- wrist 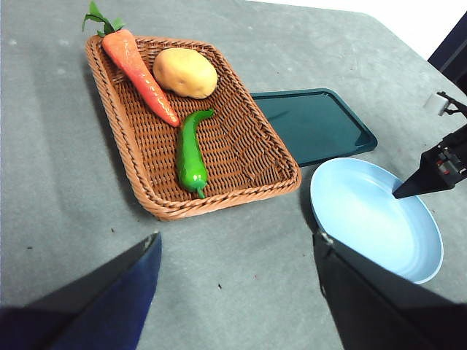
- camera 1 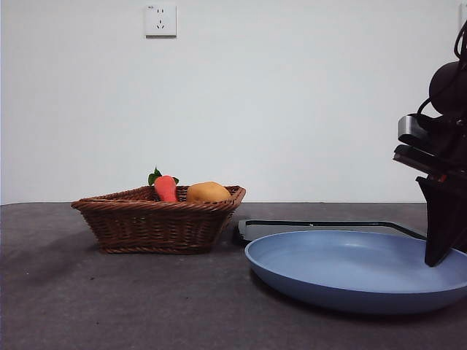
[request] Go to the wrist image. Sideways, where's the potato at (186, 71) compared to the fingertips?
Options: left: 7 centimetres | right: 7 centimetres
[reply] left: 7 centimetres
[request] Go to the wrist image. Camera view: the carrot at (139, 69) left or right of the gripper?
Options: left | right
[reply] left
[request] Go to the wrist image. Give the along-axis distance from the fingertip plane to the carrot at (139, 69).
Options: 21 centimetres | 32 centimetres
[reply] 32 centimetres
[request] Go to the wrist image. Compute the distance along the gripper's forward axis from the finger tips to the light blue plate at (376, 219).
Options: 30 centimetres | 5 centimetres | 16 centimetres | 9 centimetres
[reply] 30 centimetres
